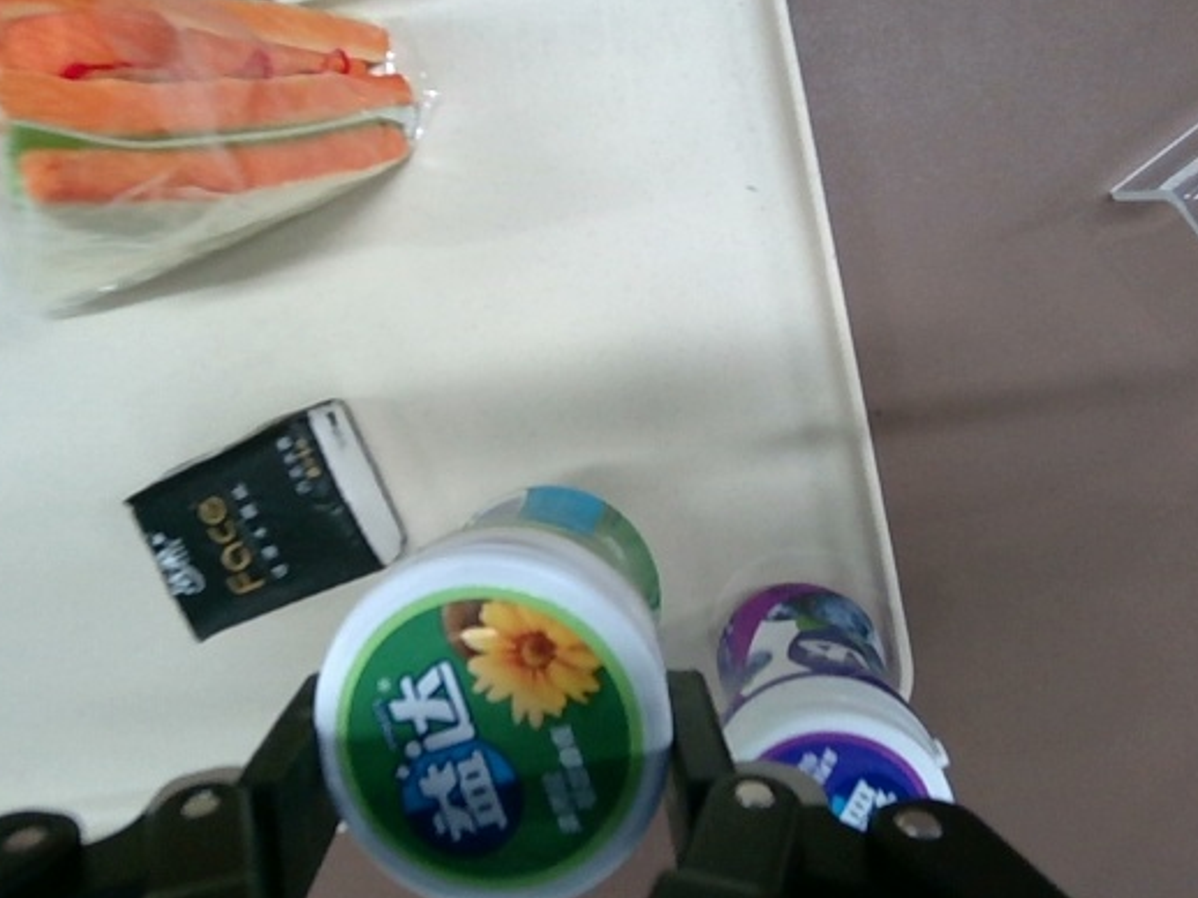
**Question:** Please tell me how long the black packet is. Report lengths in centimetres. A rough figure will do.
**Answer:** About 7 centimeters.

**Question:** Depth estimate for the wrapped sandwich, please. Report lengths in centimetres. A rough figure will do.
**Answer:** 20 centimeters from the camera.

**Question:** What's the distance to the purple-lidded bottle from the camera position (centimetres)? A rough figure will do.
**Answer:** Estimated at 20 centimeters.

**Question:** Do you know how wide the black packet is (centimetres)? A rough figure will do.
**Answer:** Just about 5 centimeters.

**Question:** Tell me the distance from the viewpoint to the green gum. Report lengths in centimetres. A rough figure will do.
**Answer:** Roughly 13 centimeters.

